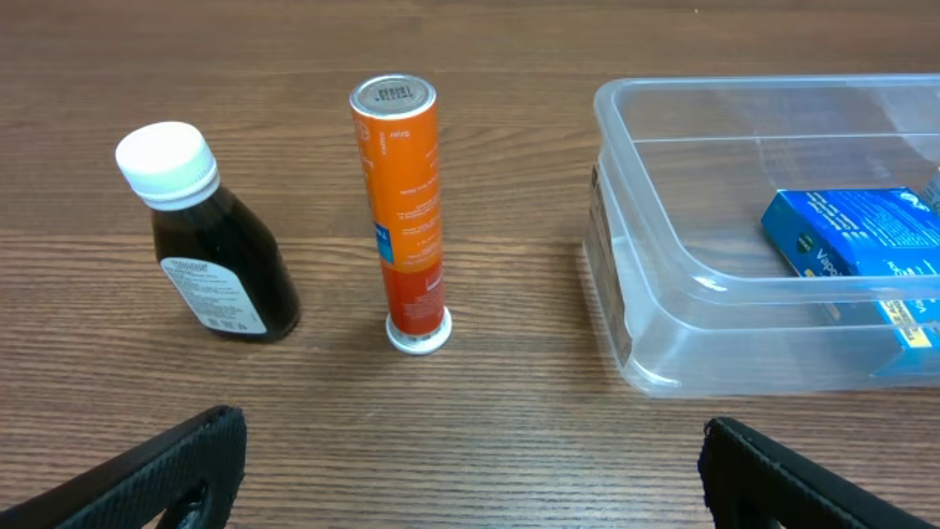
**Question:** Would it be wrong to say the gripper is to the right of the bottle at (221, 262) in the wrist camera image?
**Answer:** no

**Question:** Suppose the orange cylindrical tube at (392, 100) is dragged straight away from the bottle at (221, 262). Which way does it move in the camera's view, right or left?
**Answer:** right

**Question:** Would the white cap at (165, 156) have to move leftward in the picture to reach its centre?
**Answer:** no

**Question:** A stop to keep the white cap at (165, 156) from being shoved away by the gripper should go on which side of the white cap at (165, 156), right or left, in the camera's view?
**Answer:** left

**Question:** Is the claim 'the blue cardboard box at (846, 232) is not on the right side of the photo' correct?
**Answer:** no

